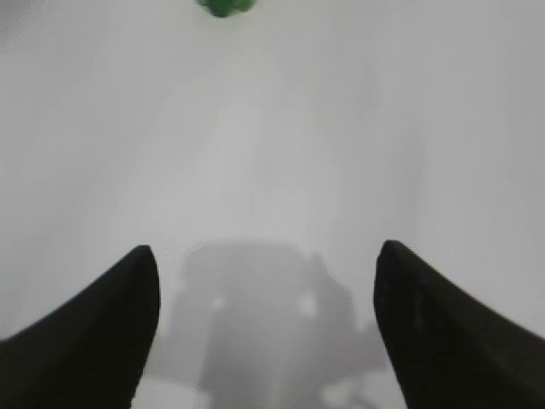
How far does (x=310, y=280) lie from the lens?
0.272 meters

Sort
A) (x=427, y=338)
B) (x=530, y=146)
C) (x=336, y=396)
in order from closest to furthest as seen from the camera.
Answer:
(x=427, y=338) < (x=336, y=396) < (x=530, y=146)

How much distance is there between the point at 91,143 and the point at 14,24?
156 mm

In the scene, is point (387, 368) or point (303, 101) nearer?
point (387, 368)

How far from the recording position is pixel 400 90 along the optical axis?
13.96 inches

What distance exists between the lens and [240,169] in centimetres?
31.1

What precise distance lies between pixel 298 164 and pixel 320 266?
0.081 metres

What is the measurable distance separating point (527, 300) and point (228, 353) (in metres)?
0.192

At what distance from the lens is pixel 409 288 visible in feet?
0.326

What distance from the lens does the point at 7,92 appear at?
1.103 ft

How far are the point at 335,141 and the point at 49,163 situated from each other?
21.3cm

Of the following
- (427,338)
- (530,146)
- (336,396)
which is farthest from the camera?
(530,146)

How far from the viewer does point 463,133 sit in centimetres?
33.4

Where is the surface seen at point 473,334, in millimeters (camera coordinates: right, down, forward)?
(36, 26, 76)

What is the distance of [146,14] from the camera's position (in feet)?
1.271

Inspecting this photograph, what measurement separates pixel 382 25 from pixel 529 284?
253 mm

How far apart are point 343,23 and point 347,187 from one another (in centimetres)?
17.7

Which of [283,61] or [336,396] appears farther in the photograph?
[283,61]

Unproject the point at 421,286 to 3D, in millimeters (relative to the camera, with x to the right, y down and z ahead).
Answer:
(33, 22, 94)

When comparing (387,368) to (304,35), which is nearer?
(387,368)

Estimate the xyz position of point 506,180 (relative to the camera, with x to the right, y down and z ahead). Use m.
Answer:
(0.172, -0.006, 0.313)

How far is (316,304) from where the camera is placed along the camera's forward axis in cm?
26.4

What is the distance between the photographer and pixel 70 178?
0.991ft
